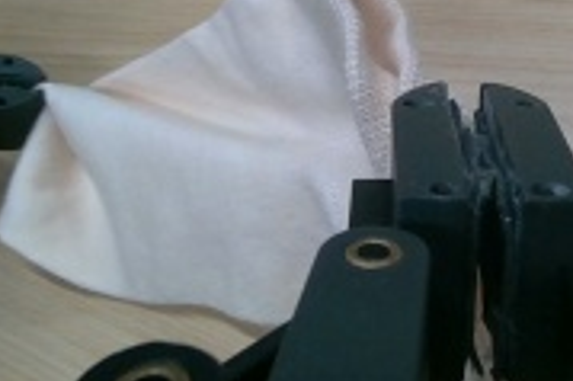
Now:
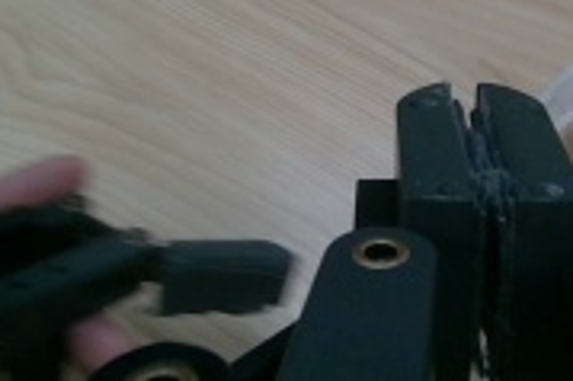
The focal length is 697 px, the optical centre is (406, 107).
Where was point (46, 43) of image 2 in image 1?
out of view
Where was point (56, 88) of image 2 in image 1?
out of view
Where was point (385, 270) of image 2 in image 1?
on the gripper
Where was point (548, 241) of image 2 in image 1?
on the gripper
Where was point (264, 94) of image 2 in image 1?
out of view
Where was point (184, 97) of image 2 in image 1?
out of view
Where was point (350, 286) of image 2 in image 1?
on the gripper
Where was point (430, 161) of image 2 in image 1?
on the gripper
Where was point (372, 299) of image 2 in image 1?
on the gripper
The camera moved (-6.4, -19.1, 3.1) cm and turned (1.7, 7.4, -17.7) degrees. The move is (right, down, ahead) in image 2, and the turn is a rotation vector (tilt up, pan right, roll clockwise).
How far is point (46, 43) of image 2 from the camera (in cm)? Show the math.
Match in image 1: out of view, so can't triangulate
Estimated depth ≈ 34.7 cm
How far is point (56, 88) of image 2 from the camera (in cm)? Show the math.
Match in image 1: out of view, so can't triangulate
Estimated depth ≈ 32.7 cm
